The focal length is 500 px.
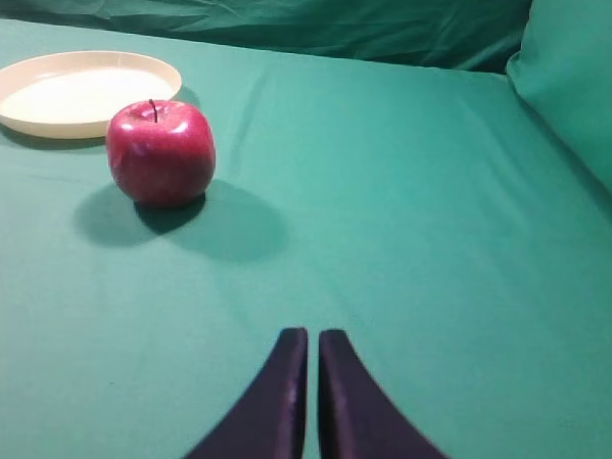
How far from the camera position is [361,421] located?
0.261ft

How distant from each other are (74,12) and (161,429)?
666 millimetres

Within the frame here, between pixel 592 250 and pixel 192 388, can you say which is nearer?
pixel 192 388

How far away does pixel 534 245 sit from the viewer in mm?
377

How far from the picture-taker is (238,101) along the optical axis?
54.4 cm

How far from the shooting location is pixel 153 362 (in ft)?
0.902

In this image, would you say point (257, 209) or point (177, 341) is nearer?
point (177, 341)

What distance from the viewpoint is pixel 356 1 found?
0.663 meters

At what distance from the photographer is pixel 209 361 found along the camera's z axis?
27.8 centimetres

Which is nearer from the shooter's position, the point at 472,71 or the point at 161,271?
the point at 161,271

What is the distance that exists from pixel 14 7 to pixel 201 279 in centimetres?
62.4

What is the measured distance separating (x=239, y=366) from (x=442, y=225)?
0.647 ft

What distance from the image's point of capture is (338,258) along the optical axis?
35.2 cm

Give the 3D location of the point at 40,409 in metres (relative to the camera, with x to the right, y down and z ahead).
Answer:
(-0.130, 0.088, 0.251)

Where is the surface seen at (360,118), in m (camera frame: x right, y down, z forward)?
(0.057, -0.118, 0.531)

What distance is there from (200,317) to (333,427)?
0.228m

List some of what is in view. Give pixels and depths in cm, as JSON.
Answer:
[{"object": "yellow plate", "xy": [82, 92], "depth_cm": 53.1}, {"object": "draped wall", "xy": [586, 121], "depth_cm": 46.7}, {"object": "green cloth", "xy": [443, 243], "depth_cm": 37.1}, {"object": "apple", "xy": [159, 153], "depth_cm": 34.0}]

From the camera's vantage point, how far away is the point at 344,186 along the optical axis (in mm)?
425
